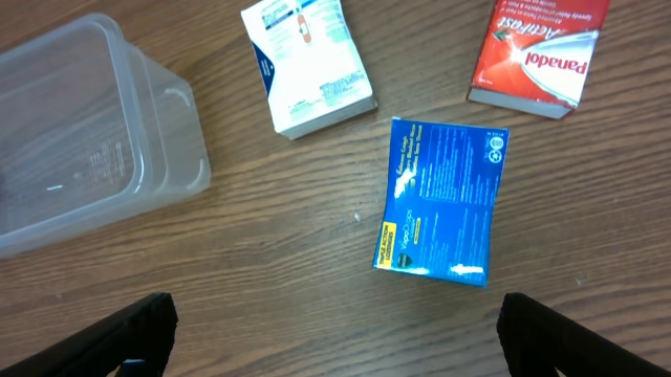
Suppose another picture is butted against this photo's right edge. Is the red Panadol box at column 529, row 76 nearer that shared border than the opposite edge?
Answer: yes
If a printed copy of the photo were rotated by 180 degrees twice, where would the blue box at column 446, row 156 be, left or right?
Answer: right
Would the blue box at column 446, row 156 mostly fit inside a crop of the image's right half?
Answer: yes
